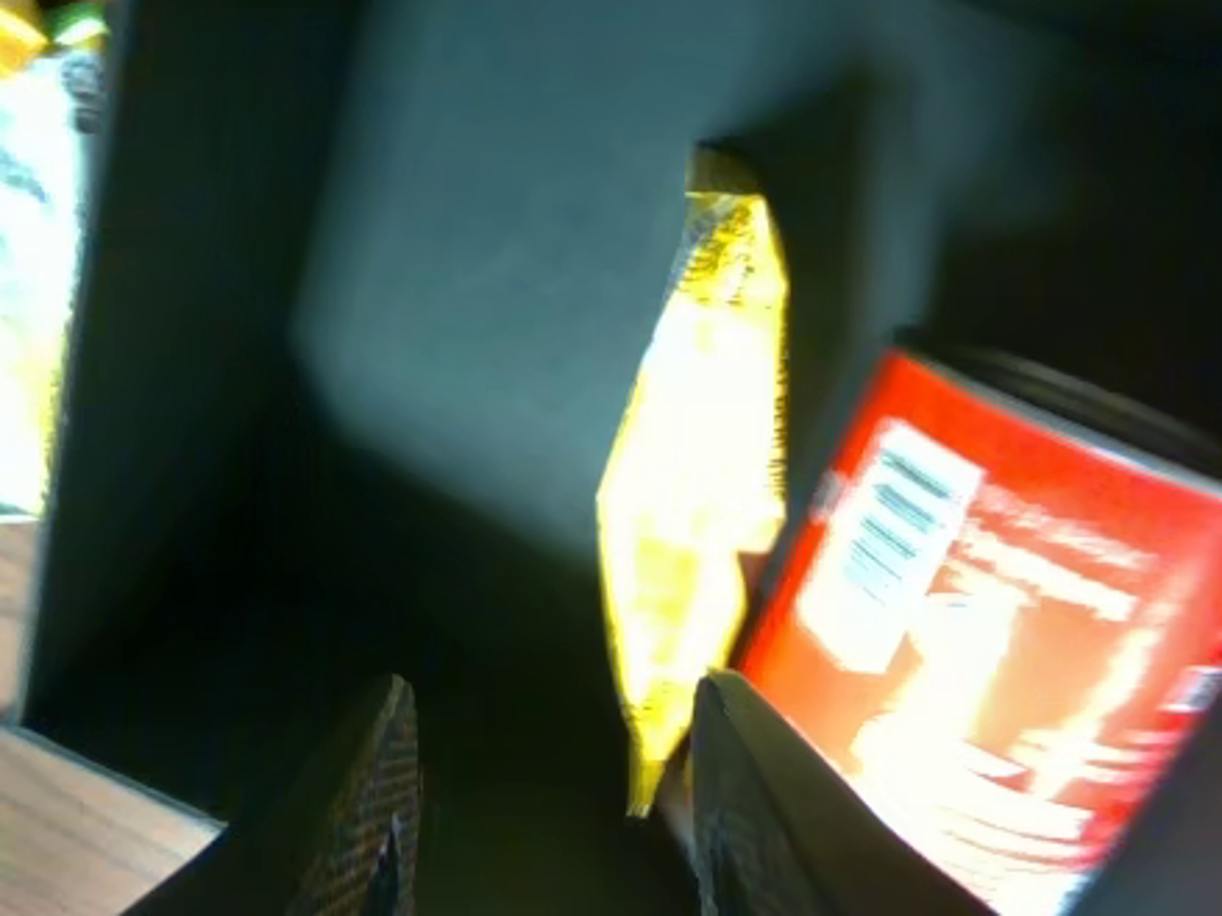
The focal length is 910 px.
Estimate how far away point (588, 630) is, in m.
0.220
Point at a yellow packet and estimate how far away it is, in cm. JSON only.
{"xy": [691, 502], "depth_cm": 15.9}
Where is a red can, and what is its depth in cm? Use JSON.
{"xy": [1042, 569], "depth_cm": 12.5}
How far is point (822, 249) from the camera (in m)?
0.184
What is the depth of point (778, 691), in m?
0.154
